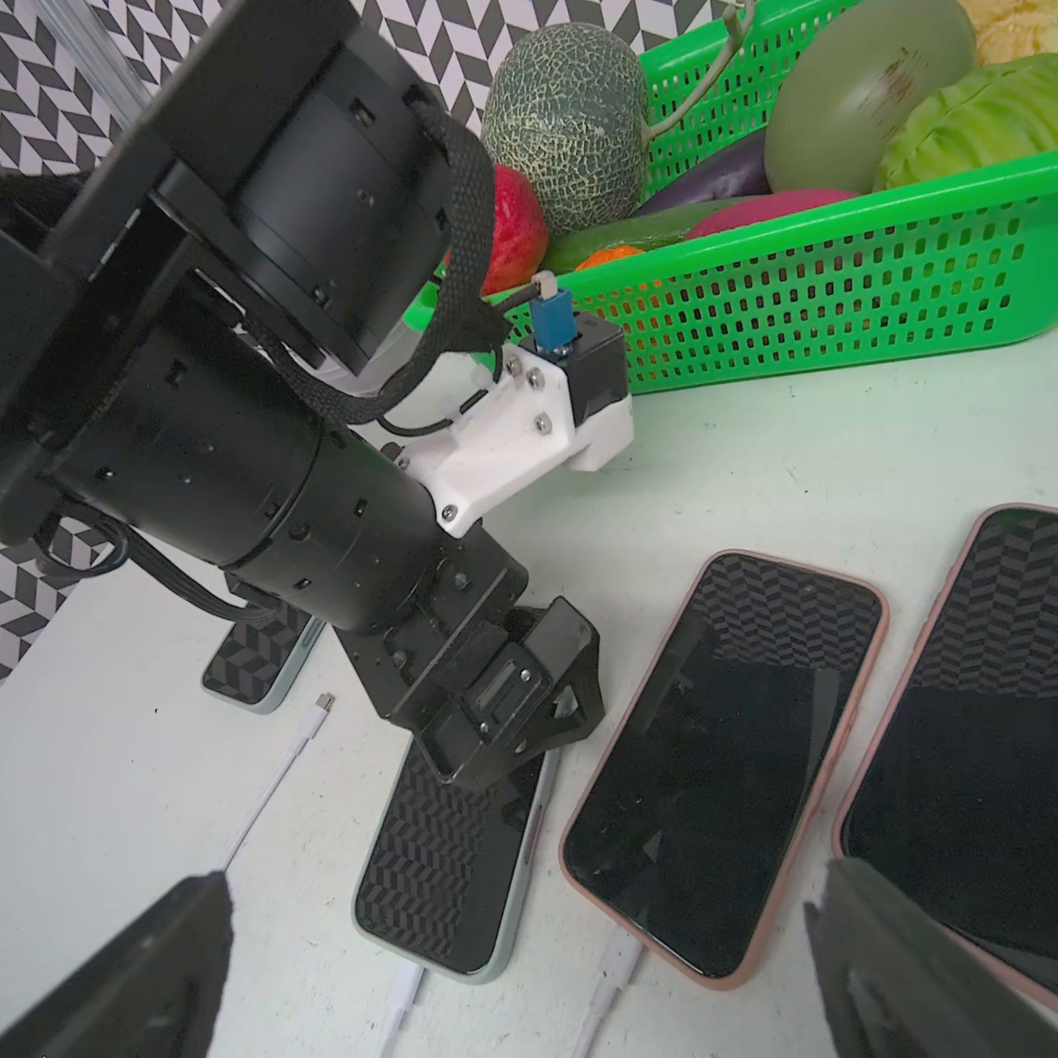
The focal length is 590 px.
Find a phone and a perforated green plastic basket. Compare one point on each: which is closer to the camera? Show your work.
Phone: at (699, 802), depth ≈ 20.4 cm
Perforated green plastic basket: at (946, 266), depth ≈ 24.1 cm
Depths: 20.4 < 24.1
Closer: phone
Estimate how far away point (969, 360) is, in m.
0.271
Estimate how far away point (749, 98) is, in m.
0.403
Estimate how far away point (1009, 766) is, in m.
0.176
